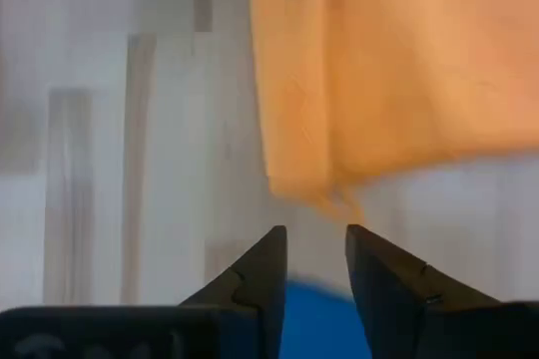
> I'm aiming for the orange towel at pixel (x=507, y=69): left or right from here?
The orange towel at pixel (x=507, y=69) is positioned to the gripper's right.
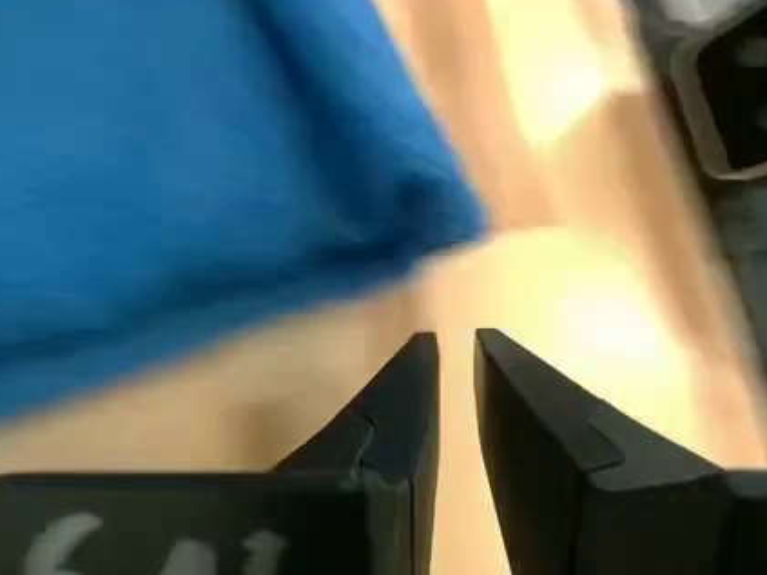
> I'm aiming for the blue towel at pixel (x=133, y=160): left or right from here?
The blue towel at pixel (x=133, y=160) is positioned to the gripper's left.
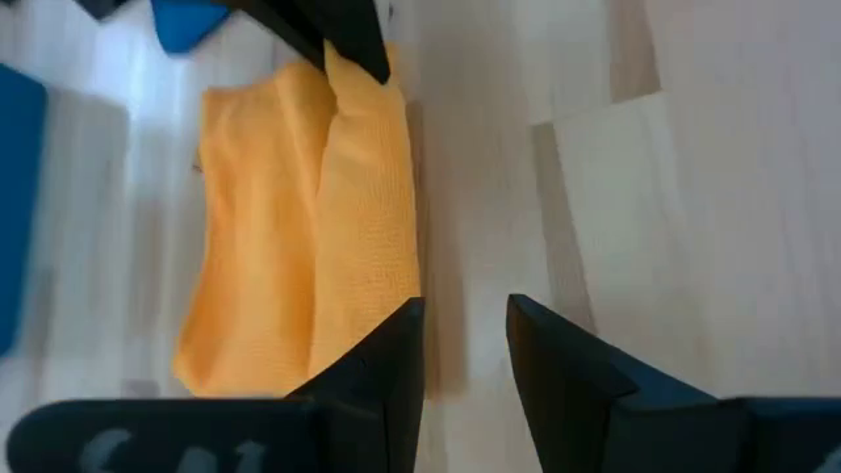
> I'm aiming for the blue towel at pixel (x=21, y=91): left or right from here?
The blue towel at pixel (x=21, y=91) is positioned to the gripper's left.
